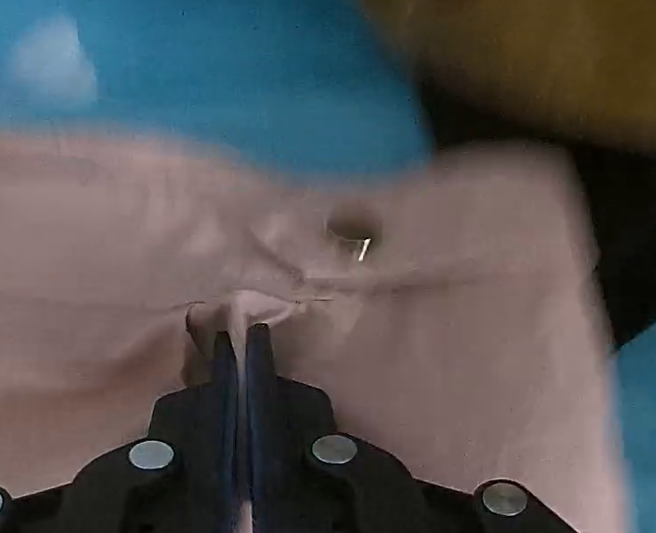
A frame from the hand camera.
point [84, 352] camera depth: 5 inches
which nearer point [177, 317] or point [297, 491]: point [297, 491]
camera range to point [201, 73]: 10 inches
point [89, 287] distance from viewpoint: 6 inches
range to point [408, 488]: 3 inches
